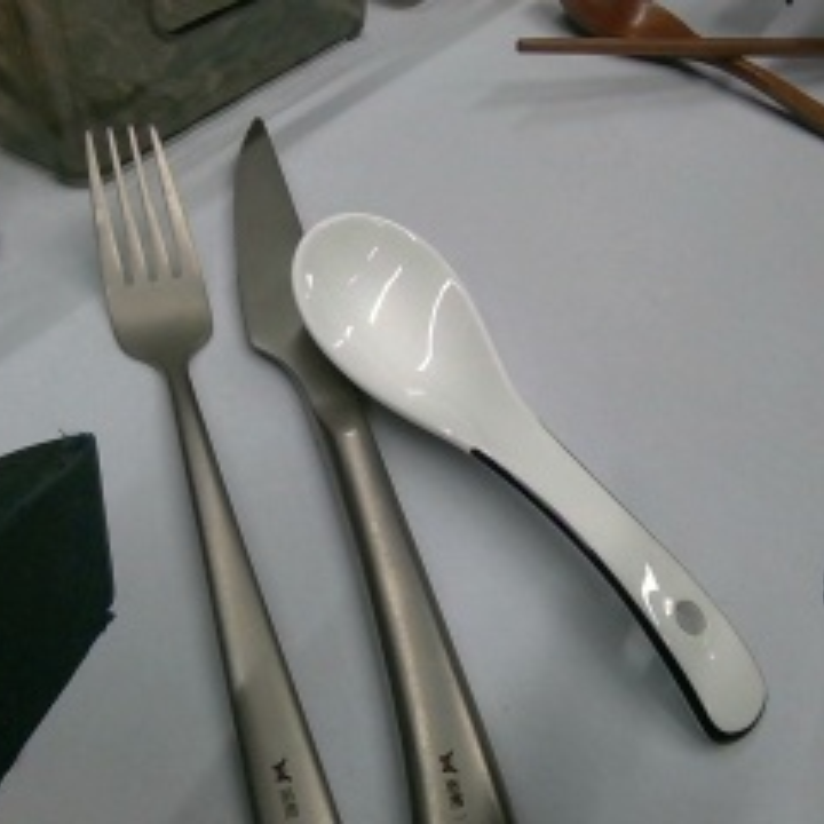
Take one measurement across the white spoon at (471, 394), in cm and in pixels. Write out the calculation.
Actual size ≈ 13.2 cm
Edges: (309, 232), (763, 686)
Size in pixels = sqrt((763 - 309)^2 + (686 - 232)^2) = 642 px
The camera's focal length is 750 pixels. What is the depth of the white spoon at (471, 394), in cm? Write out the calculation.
Distance from the camera = focal length * actual size / size in pixels = 750 * 13.2 / 642 = 15.4 cm
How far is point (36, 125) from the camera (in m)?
0.20
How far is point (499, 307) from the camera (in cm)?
20.0
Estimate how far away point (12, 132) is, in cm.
21.3
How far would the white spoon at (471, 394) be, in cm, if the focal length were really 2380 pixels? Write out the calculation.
Distance from the camera = focal length * actual size / size in pixels = 2380 * 13.2 / 642 = 48.9 cm
